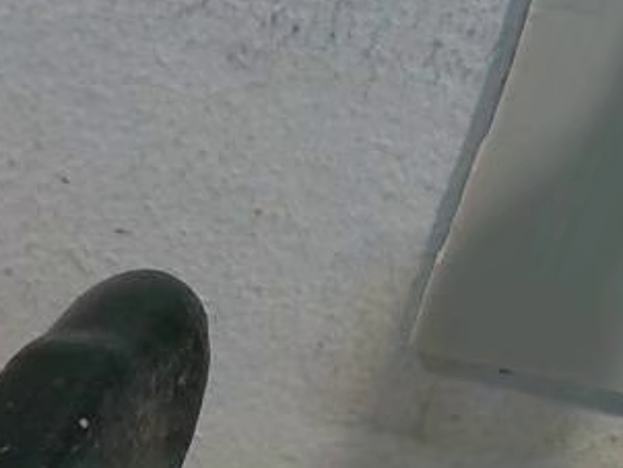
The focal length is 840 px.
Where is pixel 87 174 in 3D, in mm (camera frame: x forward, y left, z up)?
(188, 48, 13)

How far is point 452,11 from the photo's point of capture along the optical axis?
0.549ft

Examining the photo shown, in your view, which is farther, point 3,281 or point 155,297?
point 3,281

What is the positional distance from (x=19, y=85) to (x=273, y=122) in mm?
52

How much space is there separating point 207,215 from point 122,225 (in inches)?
0.75

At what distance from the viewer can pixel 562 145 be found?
0.177m

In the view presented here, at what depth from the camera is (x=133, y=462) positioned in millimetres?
78

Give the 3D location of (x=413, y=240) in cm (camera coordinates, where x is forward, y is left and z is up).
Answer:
(19.0, -2.4, -0.1)

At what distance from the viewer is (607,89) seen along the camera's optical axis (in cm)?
17.1

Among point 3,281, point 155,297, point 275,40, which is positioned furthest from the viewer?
point 3,281

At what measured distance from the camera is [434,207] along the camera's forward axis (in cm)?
18.6

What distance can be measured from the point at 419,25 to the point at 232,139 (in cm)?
4.6

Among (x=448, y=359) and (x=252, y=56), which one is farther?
(x=448, y=359)

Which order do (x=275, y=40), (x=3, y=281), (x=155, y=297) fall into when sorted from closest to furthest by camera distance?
(x=155, y=297) → (x=275, y=40) → (x=3, y=281)

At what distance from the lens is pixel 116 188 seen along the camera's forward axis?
0.620 ft

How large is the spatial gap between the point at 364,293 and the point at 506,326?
0.036 meters

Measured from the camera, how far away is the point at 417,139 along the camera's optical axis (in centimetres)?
17.9

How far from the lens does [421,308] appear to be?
0.198 m

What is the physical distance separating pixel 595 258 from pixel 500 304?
0.97 inches

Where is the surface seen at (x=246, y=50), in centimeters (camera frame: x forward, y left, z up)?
(17.4, 1.3, 3.7)

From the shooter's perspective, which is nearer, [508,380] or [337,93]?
[337,93]

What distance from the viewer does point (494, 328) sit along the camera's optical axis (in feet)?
0.651
